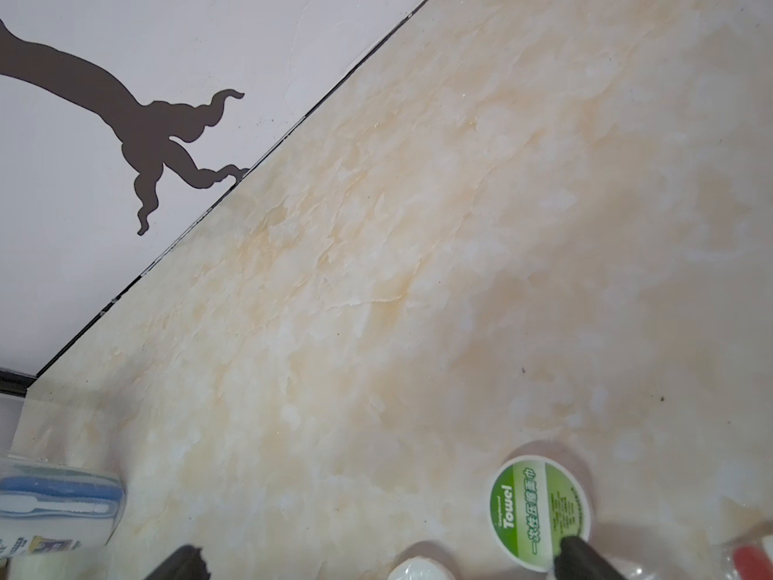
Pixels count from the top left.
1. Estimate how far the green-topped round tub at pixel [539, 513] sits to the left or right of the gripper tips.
0.075 meters right
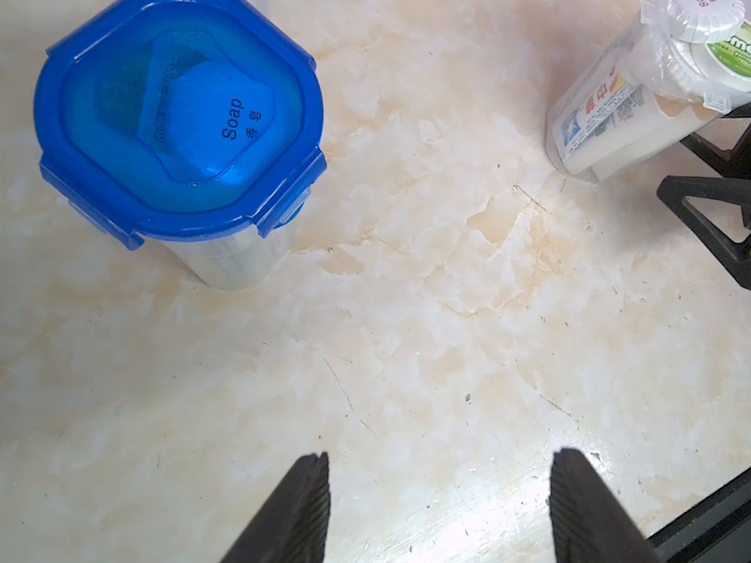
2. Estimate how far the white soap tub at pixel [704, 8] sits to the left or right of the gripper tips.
0.144 meters right
